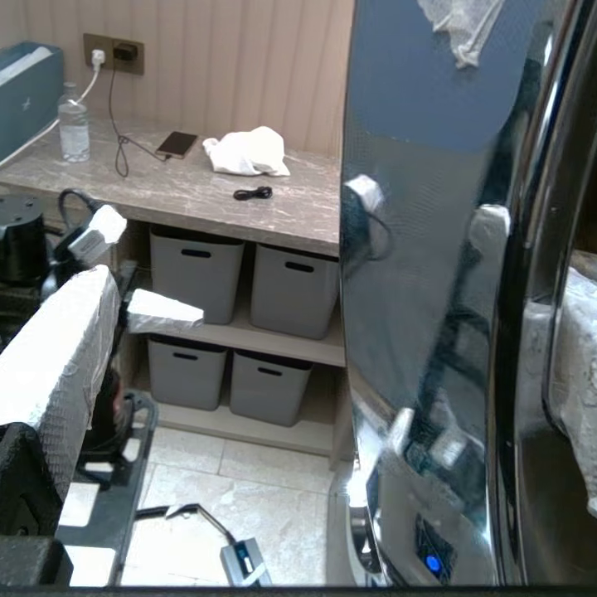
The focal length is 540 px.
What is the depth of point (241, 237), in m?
1.273
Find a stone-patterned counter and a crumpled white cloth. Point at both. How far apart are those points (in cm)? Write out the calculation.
Stone-patterned counter: at (205, 198), depth ≈ 132.2 cm
Crumpled white cloth: at (248, 153), depth ≈ 145.1 cm
Gap across the image ≈ 17.5 cm
Depth gap = 145.1 − 132.2 = 12.9 cm
Distance = √(gap across the image² + depth gap²) = √(17.5² + 12.9²) = 21.7 cm
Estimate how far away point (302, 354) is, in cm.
157.4
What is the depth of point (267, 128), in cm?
154.2
